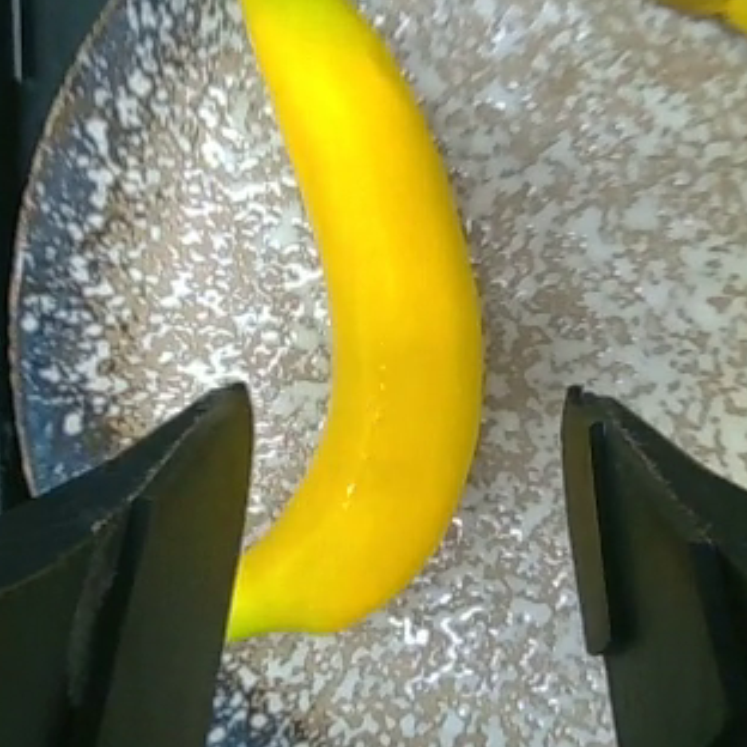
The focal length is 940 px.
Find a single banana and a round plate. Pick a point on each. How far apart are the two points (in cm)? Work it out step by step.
Single banana: at (379, 310), depth ≈ 19.9 cm
Round plate: at (614, 281), depth ≈ 23.5 cm
Offset in the image plane ≈ 5.7 cm
Depth offset = 23.5 − 19.9 = 3.6 cm
Straight-line distance = √(offset in the image plane² + depth offset²) = √(5.7² + 3.6²) = 6.7 cm
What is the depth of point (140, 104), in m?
0.225
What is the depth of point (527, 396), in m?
0.235
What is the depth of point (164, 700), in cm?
9.8
